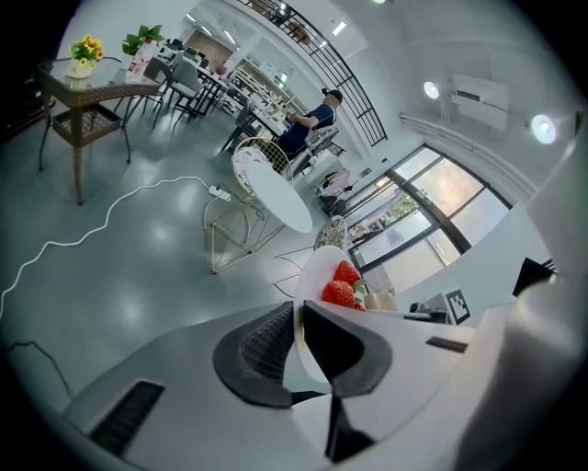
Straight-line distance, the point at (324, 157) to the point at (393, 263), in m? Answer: About 4.57 m apart.
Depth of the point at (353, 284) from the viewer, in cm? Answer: Its depth is about 14 cm.
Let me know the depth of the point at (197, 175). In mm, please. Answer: Approximately 1173 mm.
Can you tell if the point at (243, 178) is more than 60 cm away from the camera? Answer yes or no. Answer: Yes.
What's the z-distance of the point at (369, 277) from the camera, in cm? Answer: 338 cm from the camera.
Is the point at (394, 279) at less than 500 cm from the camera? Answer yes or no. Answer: Yes.
